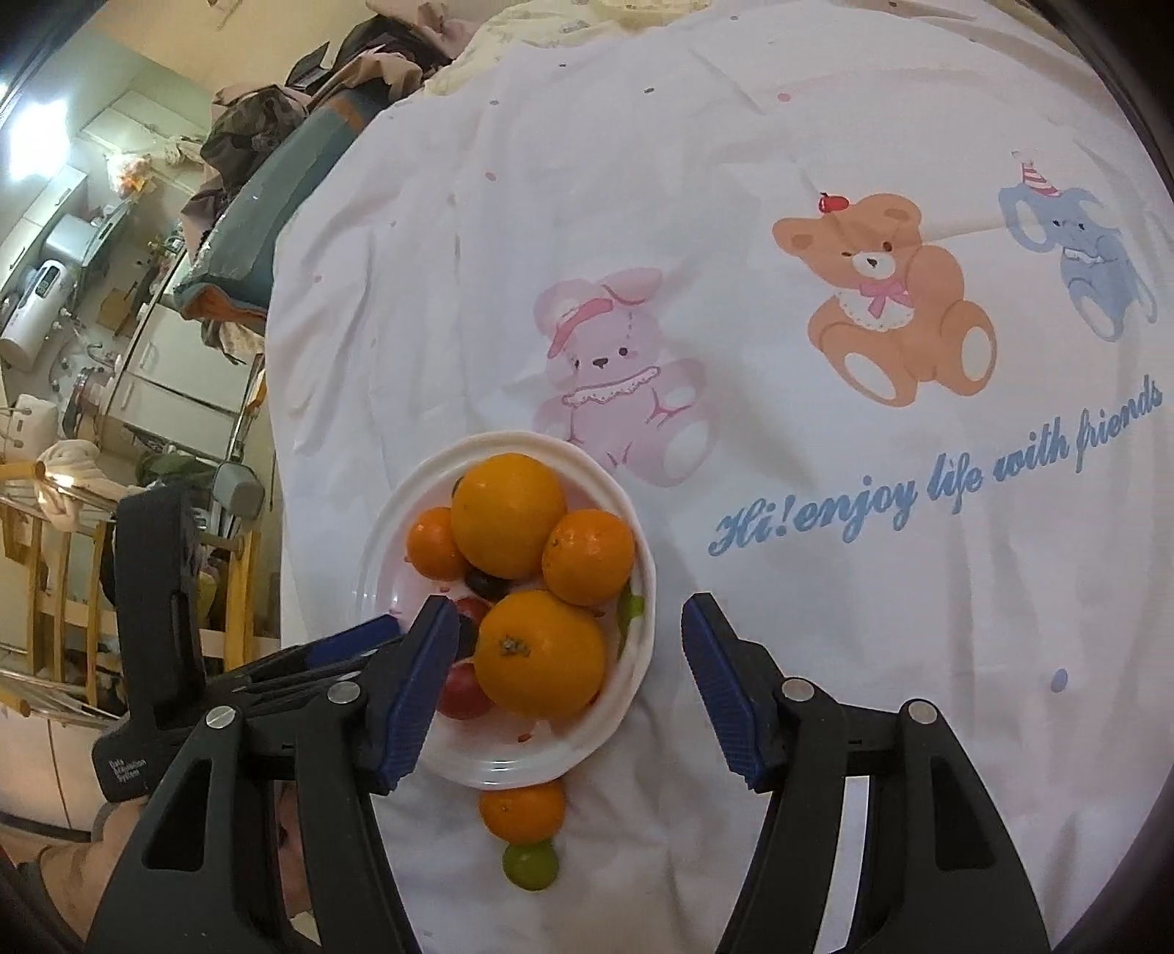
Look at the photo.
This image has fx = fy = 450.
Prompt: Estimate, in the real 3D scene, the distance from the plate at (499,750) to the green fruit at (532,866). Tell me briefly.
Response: They're about 6.9 centimetres apart.

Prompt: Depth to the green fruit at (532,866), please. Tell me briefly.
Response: The depth is 17.3 centimetres.

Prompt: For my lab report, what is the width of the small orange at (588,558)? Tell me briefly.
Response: Best guess: 3.9 centimetres.

